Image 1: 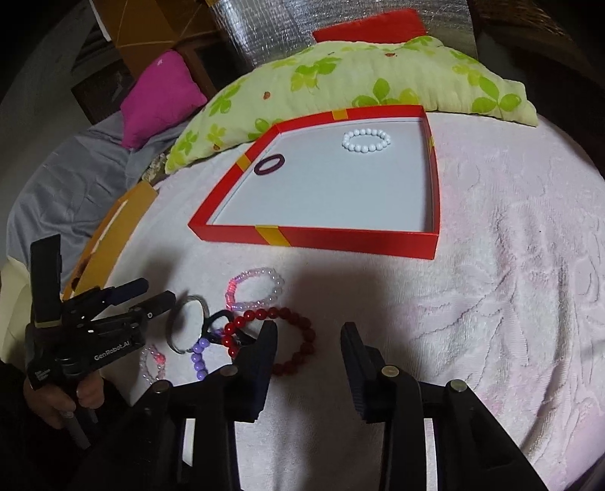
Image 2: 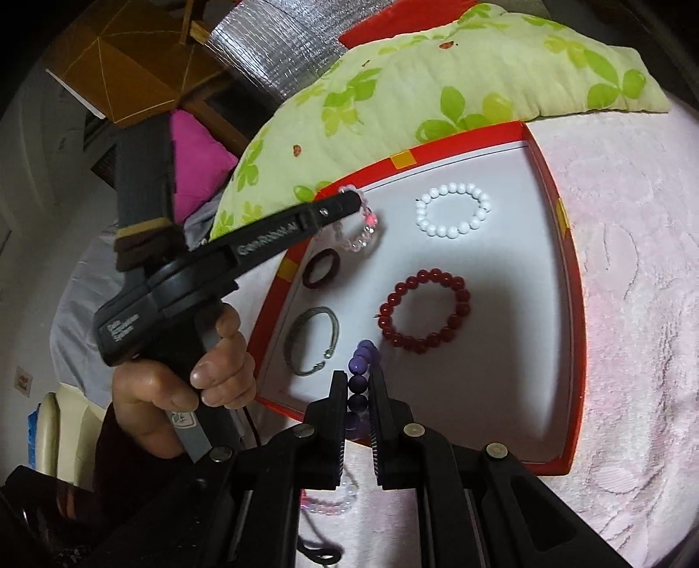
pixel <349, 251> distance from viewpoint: 0.26 m
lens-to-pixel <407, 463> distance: 0.07 m
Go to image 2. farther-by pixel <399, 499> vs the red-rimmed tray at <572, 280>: 0.02 m
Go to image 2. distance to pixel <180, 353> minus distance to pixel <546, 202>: -0.03 m
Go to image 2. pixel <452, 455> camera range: 0.07 m
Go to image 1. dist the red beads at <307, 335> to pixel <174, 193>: 0.45 m
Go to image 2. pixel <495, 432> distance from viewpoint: 0.12 m
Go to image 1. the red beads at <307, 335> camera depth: 0.16 m
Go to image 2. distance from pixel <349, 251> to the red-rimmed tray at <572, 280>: 0.20 m
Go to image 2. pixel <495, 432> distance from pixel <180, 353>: 0.17 m
